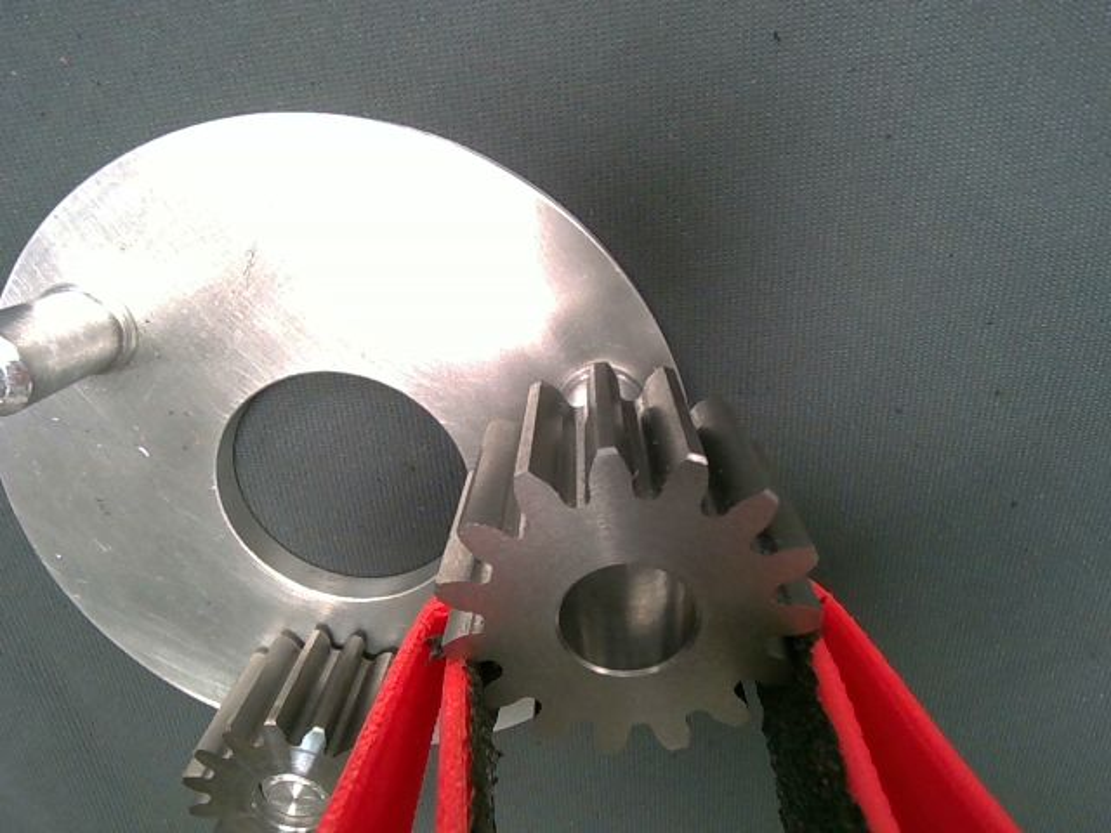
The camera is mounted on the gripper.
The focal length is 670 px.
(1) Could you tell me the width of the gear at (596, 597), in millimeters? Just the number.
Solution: 42
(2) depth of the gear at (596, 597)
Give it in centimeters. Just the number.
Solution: 8.1
